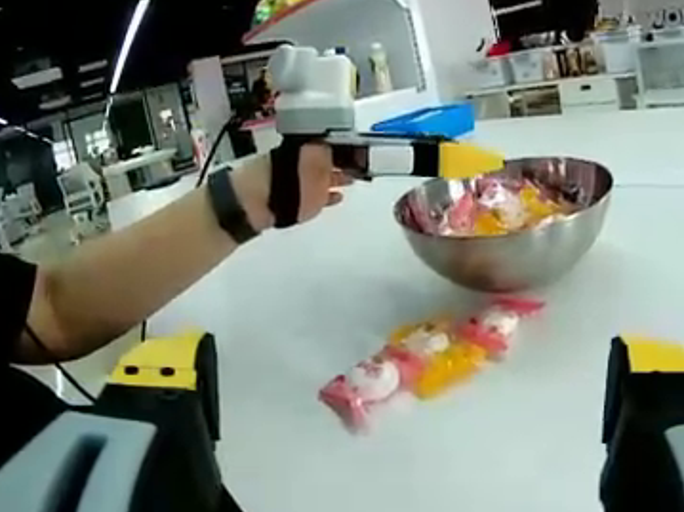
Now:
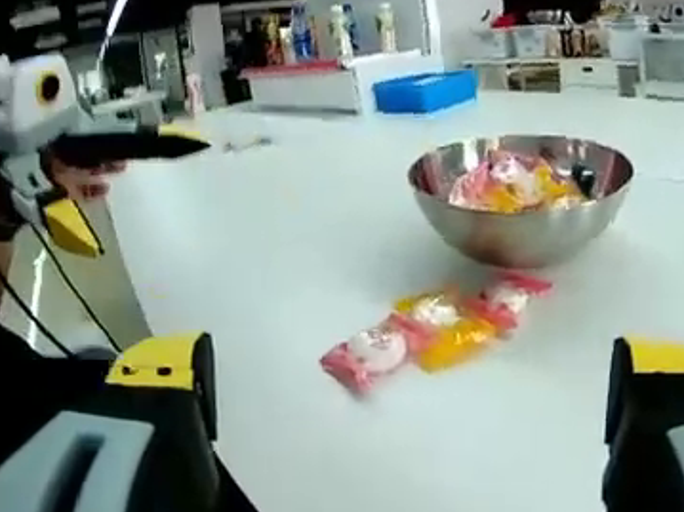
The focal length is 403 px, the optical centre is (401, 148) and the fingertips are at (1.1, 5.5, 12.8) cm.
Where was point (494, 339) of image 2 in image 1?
[485, 362]
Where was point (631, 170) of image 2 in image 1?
[611, 180]
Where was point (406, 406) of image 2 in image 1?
[402, 432]
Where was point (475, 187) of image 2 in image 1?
[460, 216]
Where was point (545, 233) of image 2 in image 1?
[530, 252]
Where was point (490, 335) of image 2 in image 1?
[481, 359]
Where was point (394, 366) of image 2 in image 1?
[388, 395]
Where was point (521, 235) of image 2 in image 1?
[506, 257]
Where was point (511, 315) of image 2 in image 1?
[501, 337]
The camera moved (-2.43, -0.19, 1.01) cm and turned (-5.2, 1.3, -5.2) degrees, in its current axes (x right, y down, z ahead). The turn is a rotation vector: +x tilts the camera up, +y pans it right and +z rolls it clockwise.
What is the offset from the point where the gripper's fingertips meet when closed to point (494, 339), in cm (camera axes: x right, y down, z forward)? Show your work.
Match in image 1: (485, 362)
Lens distortion: large, but it has little effect on this depth
Without the rotation = (485, 362) rotated by (5.2, -1.3, 5.2) degrees = (455, 322)
Disparity in x = 455 - 494 = -39 px
Pixels from centre = 455 - 401 = 54 px
Depth = (focal length · move right - pixels from centre · move ahead) / disparity = (403 · (-2.43) - 54 · 1.01) / (-39) = (-979.29 - 54.54) / (-39) = -1033.83 / (-39) = 26.5 cm
Right of the camera ≈ 6.8 cm
Down from the camera ≈ 14.1 cm
Offset = (right, down, depth) - fingertips = (6.8, 14.1, 26.5) - (1.1, 5.5, 12.8) = (5.7, 8.6, 13.7) cm
Between the fingers? no
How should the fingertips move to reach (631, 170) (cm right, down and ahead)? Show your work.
Match in image 1: (611, 180)
Lens distortion: too large to triangulate
Depth ≈ 29.8 cm
Right of the camera ≈ 19.3 cm
Down from the camera ≈ 1.9 cm
Offset = (right, down, depth) - fingertips = (19.3, 1.9, 29.8) - (1.1, 5.5, 12.8) = (18.2, -3.6, 17.0) cm
Between the fingers? no
